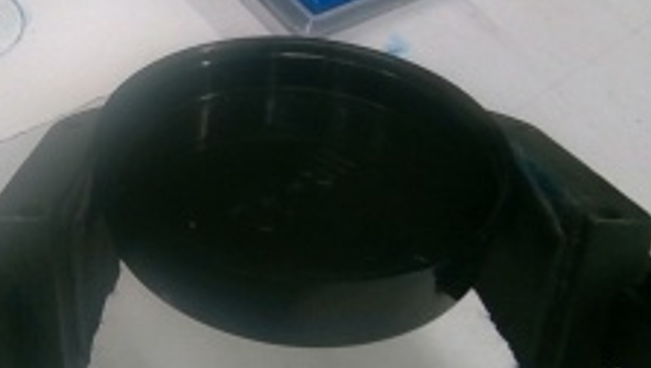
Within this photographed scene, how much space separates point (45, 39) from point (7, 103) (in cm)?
3.0

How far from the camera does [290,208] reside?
8.4 cm

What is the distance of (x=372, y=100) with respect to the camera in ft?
0.31

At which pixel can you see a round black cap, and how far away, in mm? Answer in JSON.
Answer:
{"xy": [305, 185], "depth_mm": 87}

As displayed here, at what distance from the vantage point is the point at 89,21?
0.685 feet

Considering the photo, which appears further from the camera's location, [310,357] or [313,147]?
[310,357]

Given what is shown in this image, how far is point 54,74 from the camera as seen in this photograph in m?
0.19

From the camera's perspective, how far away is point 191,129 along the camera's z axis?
88 mm

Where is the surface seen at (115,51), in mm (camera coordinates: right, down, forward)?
(-71, -45, 205)

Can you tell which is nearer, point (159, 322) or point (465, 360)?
point (159, 322)

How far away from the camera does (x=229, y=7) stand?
23.4 centimetres

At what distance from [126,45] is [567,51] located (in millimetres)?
184

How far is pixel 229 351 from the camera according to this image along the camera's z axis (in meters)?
0.16

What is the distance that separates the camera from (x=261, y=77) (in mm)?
92

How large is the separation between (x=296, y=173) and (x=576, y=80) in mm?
214

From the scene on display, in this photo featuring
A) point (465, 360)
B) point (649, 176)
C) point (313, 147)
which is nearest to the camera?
point (313, 147)

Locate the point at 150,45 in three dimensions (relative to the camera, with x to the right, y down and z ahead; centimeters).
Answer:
(-6.1, -4.8, 21.2)
